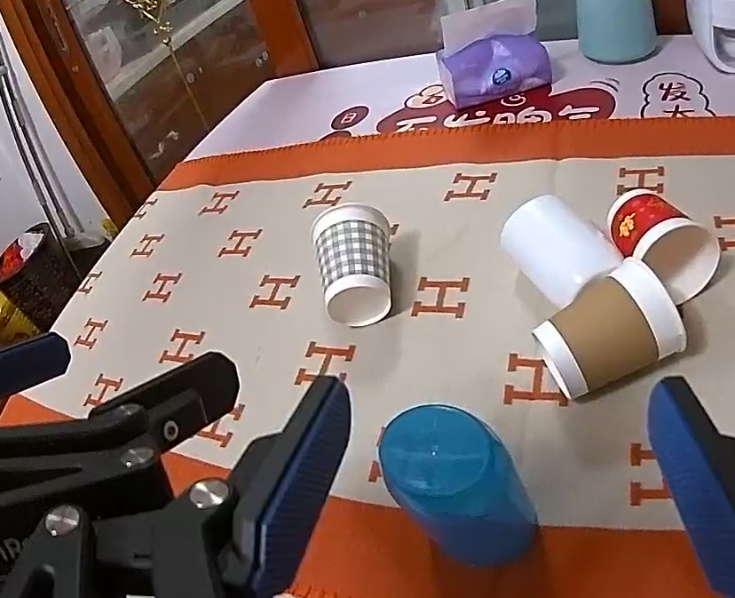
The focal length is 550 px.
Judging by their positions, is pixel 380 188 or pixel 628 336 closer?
pixel 628 336

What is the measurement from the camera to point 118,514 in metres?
0.10

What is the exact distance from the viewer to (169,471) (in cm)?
42.3

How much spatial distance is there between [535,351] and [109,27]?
153.3cm

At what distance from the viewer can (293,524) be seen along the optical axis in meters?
0.09

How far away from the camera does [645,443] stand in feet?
0.99

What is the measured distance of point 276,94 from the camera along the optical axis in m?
0.92

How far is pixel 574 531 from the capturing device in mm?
285

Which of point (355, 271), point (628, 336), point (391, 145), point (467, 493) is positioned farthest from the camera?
point (391, 145)

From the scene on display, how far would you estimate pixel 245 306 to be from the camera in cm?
53.4

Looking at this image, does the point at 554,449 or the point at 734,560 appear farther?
the point at 554,449

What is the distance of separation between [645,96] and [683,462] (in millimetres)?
605

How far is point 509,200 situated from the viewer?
505 mm

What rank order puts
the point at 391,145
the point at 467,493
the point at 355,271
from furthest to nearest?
1. the point at 391,145
2. the point at 355,271
3. the point at 467,493

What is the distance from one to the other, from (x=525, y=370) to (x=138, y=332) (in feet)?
1.37

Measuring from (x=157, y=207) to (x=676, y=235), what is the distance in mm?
688

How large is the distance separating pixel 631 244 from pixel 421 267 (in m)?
0.19

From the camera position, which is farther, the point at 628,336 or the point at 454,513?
the point at 628,336

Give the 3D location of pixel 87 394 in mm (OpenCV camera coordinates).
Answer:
(-309, 107, 530)

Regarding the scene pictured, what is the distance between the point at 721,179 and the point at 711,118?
11.8 cm

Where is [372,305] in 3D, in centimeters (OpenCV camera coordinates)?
(0.4, 0.5, 44.2)

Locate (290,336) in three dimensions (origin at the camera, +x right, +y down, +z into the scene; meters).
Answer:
(-0.069, 0.033, 0.481)

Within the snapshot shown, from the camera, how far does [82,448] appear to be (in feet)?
0.37
